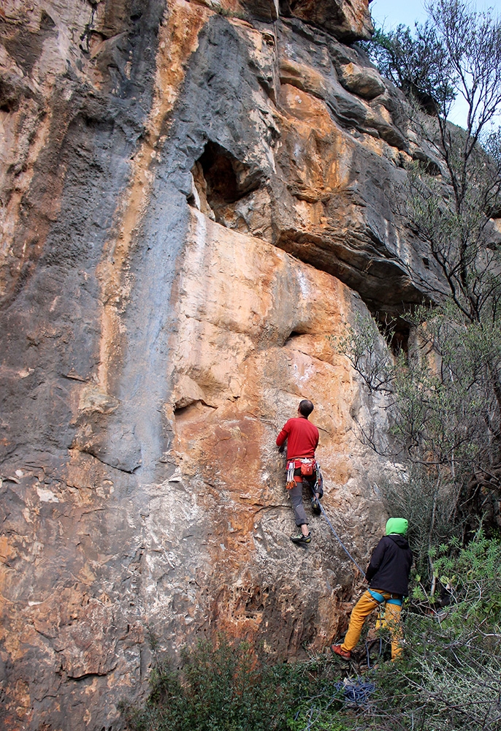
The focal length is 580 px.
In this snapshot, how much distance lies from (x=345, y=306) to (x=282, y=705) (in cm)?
593

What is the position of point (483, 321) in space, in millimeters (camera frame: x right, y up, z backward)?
(3621, 688, -9070)

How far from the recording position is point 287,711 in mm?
5355

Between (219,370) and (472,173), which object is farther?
(472,173)

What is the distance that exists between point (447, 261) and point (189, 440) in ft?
17.7

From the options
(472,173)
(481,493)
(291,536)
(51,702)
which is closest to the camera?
(51,702)

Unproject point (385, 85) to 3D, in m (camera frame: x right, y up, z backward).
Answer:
(2.76, 5.70, -11.88)

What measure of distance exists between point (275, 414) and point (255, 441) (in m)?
0.58

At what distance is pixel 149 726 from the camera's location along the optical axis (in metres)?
4.96

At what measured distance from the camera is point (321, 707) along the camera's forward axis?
5449mm

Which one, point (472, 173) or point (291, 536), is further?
point (472, 173)

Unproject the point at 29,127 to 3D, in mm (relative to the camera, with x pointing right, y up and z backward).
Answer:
(-2493, 2683, -6574)

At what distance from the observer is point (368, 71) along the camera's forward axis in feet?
38.0

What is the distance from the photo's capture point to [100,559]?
18.2 feet

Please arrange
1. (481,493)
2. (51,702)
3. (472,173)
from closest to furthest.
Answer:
(51,702) → (481,493) → (472,173)

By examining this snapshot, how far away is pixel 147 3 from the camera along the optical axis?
7.73 m

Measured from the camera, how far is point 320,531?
7016 mm

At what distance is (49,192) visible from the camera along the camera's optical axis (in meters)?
6.58

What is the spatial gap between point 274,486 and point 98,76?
5.53 m

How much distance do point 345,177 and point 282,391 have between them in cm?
398

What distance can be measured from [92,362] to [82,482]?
129 centimetres

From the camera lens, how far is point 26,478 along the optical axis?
18.2 ft

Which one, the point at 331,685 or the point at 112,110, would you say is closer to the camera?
the point at 331,685
